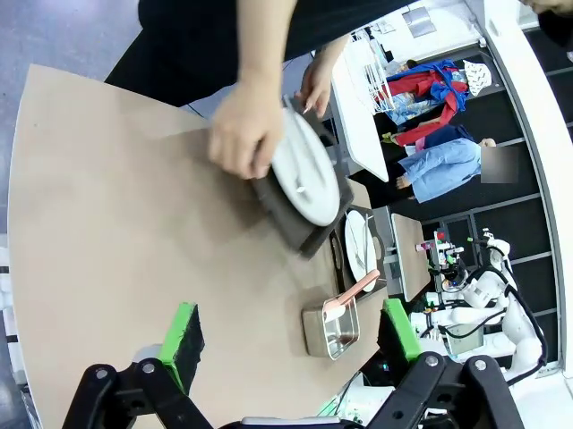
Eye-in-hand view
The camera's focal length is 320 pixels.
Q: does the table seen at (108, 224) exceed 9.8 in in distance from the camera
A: Yes
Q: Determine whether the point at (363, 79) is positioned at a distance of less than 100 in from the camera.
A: Yes
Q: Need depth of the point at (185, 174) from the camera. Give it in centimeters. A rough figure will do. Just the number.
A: 47
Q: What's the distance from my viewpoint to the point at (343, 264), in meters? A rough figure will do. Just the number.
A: 0.88
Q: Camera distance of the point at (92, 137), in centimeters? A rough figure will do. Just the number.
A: 34
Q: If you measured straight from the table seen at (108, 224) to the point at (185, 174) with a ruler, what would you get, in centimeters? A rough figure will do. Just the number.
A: 16
